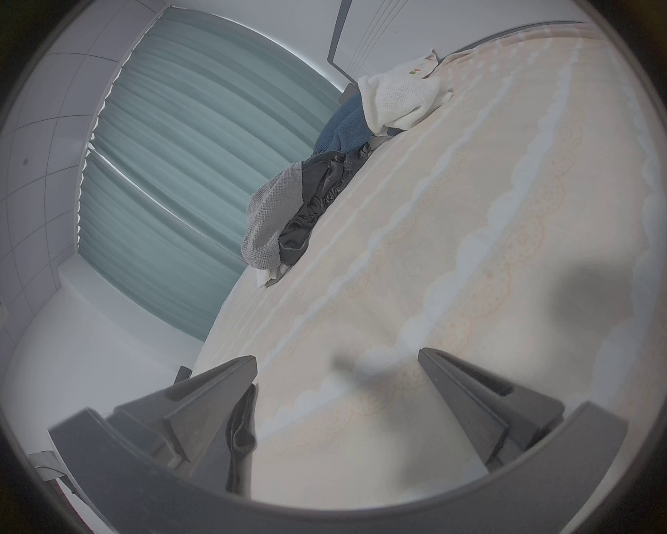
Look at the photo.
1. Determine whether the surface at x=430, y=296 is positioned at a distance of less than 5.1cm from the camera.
no
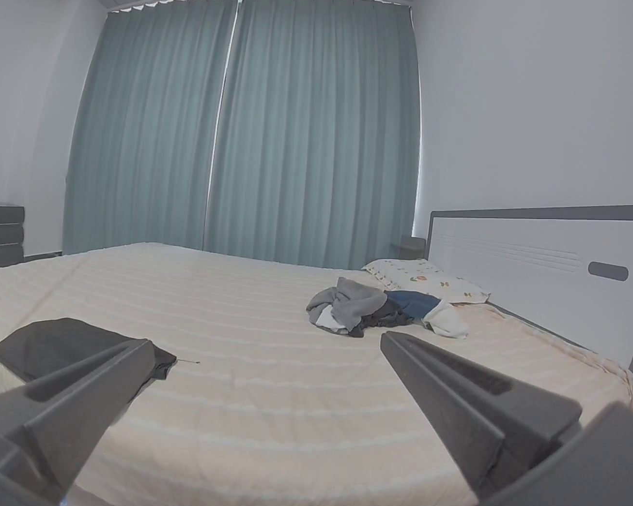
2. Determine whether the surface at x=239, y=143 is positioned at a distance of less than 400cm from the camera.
yes
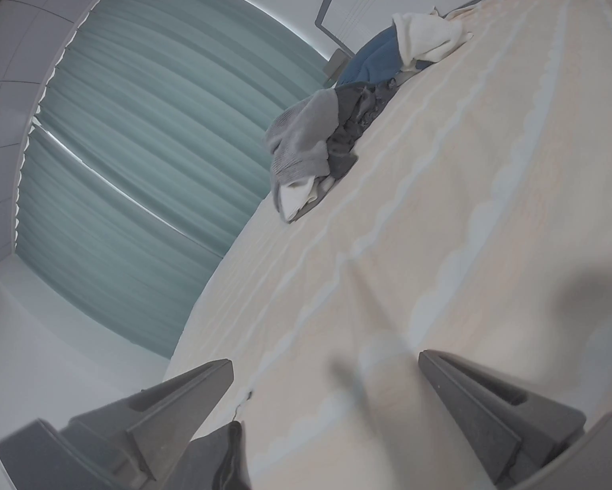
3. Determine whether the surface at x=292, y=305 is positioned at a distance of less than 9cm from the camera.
no
